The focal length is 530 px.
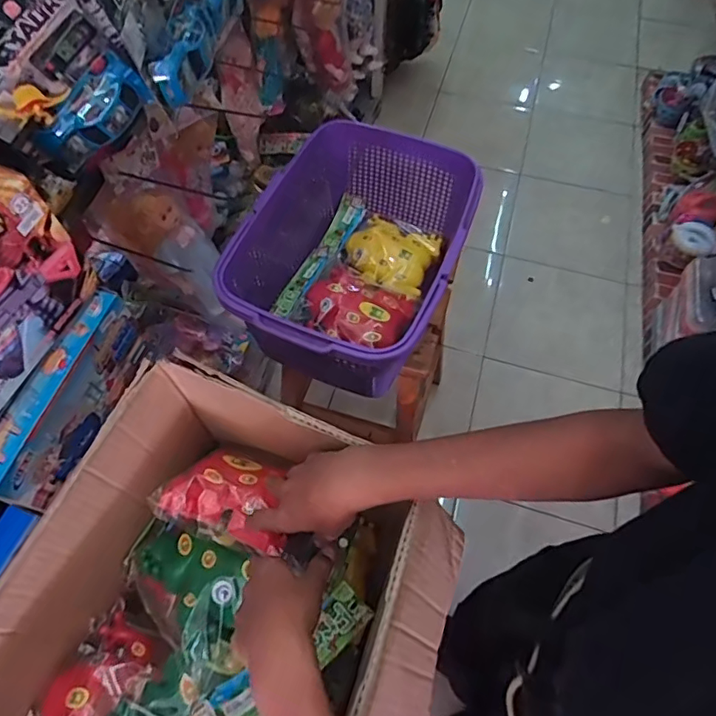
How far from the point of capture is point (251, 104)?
1316mm

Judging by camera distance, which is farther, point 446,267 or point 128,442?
point 446,267

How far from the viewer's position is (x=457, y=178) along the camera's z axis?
0.816m

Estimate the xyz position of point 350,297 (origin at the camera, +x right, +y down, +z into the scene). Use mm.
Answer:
(-11, -92, 771)

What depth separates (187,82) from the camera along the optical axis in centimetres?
67.7

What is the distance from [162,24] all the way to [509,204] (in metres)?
1.345

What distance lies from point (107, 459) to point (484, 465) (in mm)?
348

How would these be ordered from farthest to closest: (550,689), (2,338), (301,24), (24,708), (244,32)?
(301,24) > (244,32) > (2,338) > (24,708) > (550,689)

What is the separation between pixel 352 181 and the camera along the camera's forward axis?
0.912 m

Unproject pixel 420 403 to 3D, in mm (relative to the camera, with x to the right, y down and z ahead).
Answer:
(138, 95, 1188)

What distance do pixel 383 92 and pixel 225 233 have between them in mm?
882

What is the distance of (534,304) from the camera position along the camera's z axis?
5.864 feet

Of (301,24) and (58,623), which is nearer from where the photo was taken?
(58,623)

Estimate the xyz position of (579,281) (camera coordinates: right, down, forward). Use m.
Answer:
(0.724, -0.258, 1.733)

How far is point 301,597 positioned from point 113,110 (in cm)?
58.8

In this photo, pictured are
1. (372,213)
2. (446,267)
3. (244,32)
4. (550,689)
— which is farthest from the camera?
(244,32)

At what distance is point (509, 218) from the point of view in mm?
1752

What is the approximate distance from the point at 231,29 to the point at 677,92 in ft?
4.924

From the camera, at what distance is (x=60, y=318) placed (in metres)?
0.649

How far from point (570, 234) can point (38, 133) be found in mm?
1564

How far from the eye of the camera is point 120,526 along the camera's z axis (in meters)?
0.577

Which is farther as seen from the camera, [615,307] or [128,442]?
[615,307]

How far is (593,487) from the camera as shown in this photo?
433 millimetres
